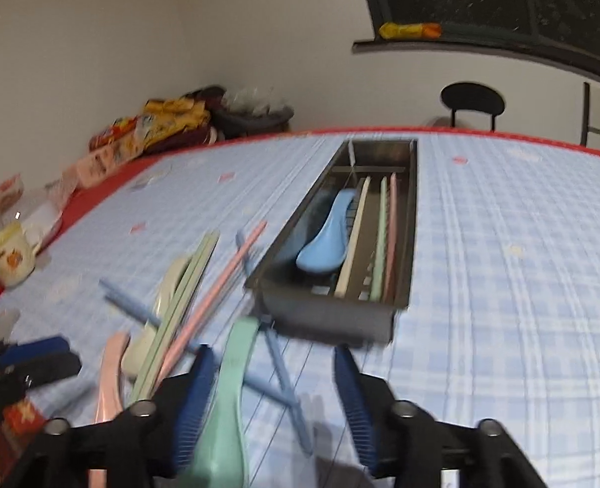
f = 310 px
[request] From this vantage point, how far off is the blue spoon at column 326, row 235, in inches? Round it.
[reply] Roughly 10 inches
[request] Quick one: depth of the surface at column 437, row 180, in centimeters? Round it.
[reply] Roughly 34 centimeters
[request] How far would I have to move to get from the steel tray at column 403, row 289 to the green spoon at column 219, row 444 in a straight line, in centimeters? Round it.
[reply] Roughly 13 centimeters
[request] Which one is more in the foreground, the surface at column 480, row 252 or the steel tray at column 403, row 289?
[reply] The steel tray at column 403, row 289
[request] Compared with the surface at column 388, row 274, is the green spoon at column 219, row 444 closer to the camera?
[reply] Yes
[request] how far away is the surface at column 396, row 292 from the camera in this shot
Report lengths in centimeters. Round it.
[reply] Roughly 16 centimeters
